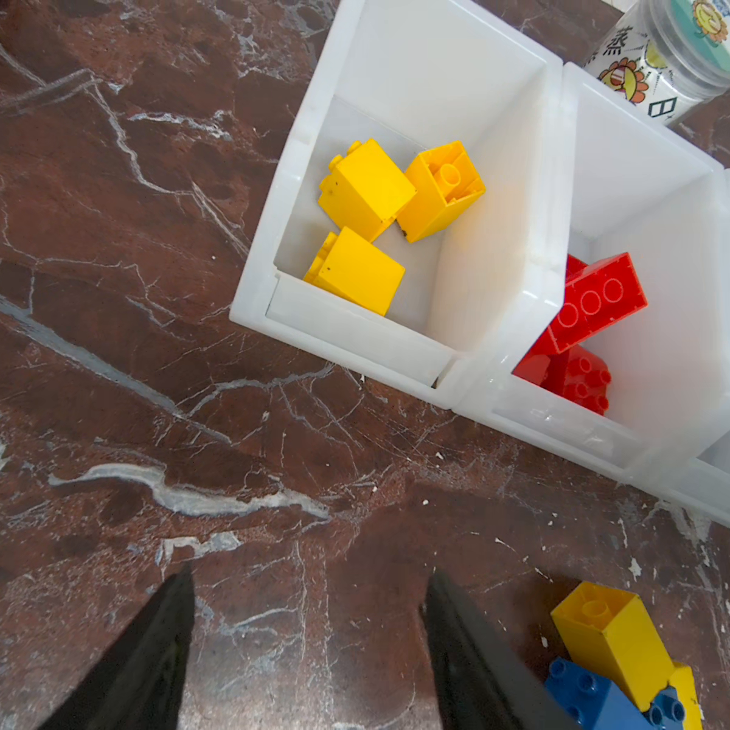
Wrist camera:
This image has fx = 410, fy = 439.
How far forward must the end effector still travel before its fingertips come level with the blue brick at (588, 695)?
1.8 inches
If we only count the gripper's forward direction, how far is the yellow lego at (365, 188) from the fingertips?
6.8 inches
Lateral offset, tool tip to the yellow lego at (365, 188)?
right: 1.2 inches
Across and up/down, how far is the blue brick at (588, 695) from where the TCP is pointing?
right: 5.4 inches, down: 5.4 inches
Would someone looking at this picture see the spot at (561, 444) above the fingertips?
yes
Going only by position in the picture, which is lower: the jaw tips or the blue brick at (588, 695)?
the blue brick at (588, 695)
